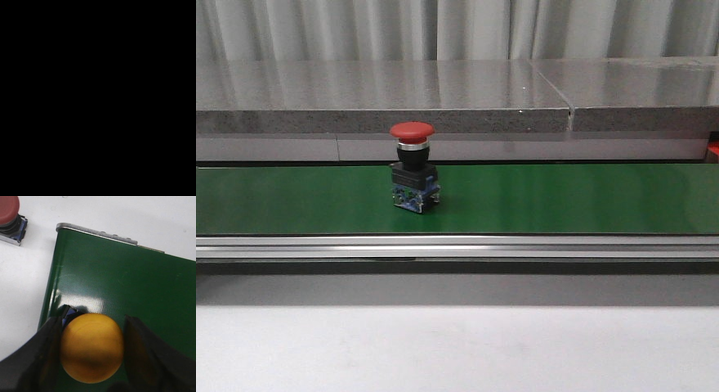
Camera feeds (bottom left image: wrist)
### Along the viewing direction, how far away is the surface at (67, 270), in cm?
18.3 centimeters

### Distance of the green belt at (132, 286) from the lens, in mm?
199 millimeters

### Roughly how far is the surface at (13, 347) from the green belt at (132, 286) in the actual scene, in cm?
15.3 centimeters

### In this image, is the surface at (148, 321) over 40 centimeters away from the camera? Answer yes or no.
no

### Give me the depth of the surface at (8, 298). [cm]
23.4 centimeters

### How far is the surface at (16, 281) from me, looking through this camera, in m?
0.237 meters

